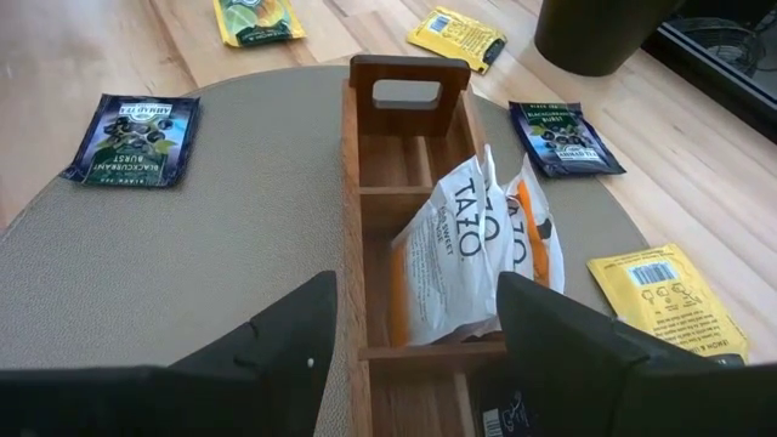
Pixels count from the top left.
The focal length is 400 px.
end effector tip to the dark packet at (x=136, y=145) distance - 223 millimetres
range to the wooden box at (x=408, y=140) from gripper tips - 173 millimetres
